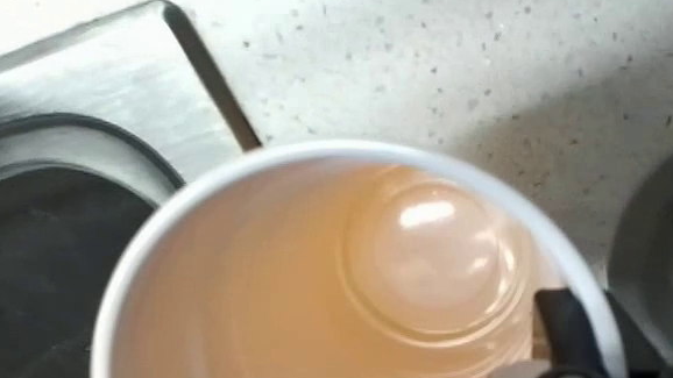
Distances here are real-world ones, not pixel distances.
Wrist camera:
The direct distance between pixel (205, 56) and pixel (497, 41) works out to 9.7 centimeters.
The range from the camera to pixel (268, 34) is 28.4 centimeters.
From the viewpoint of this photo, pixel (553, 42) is 26.2 centimeters away.
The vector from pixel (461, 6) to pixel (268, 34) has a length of 6.4 centimeters.
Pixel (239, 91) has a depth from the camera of 29.5 centimeters.
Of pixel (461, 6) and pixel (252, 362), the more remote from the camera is pixel (461, 6).
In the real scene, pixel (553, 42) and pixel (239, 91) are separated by 10.6 centimeters, point to point.
